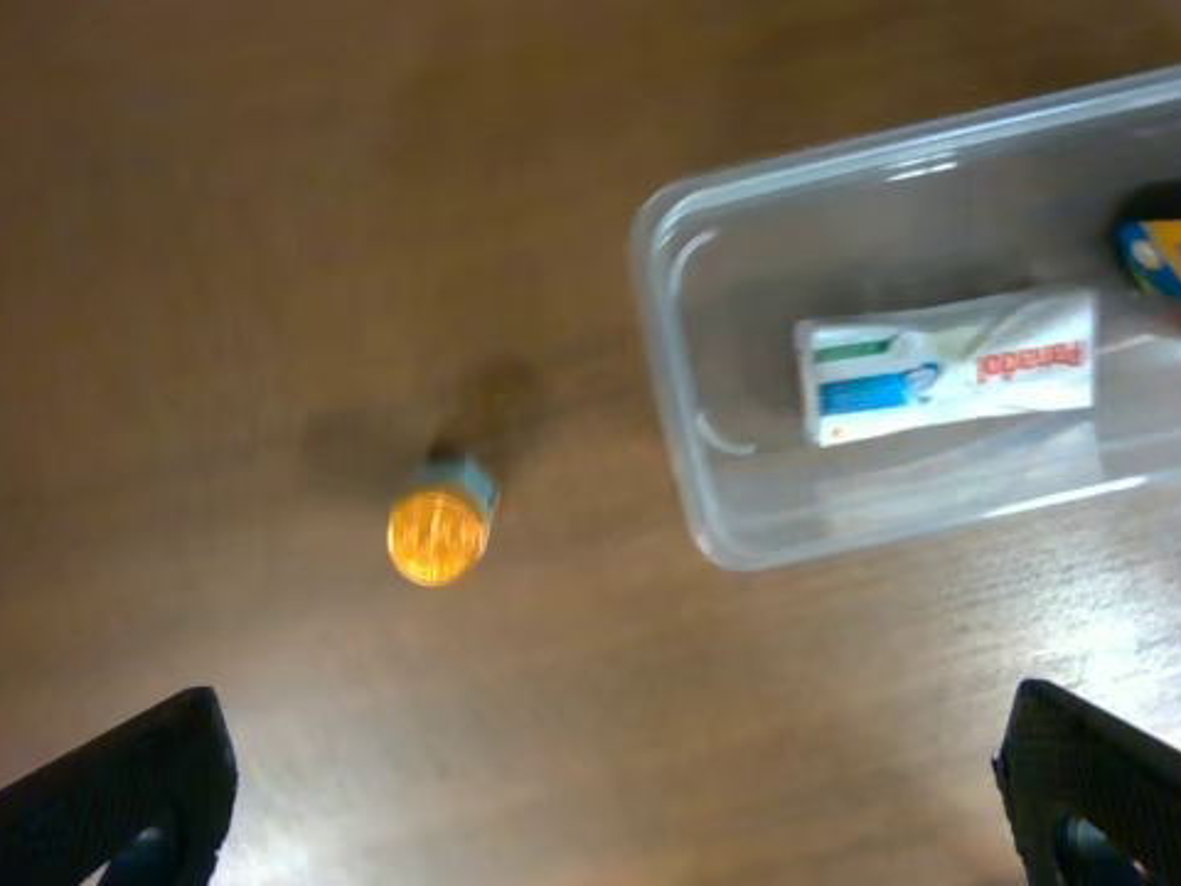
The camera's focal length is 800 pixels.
<question>Any idea how wide the toothpaste box is (centimeters)?</question>
<answer>4.9 centimeters.</answer>
<question>How long is the toothpaste box in reality (centimeters)?</question>
<answer>12.3 centimeters.</answer>
<question>If I'm looking through this camera, how far away is the toothpaste box (centimeters)?</question>
<answer>32.6 centimeters.</answer>
